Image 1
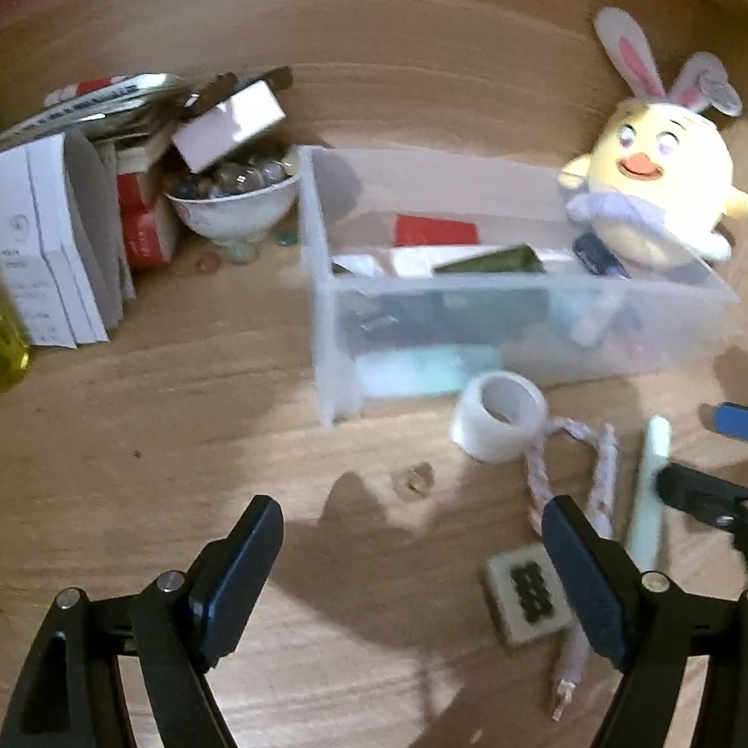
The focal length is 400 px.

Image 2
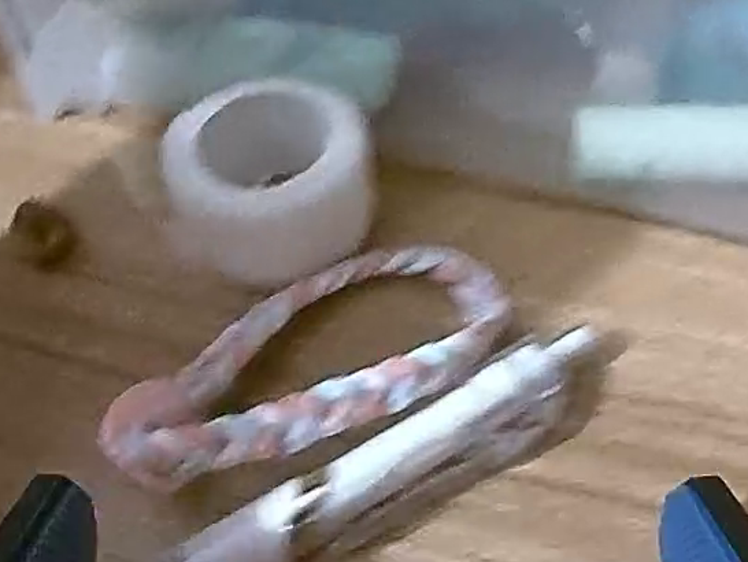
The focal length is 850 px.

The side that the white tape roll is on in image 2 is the left.
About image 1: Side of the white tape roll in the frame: right.
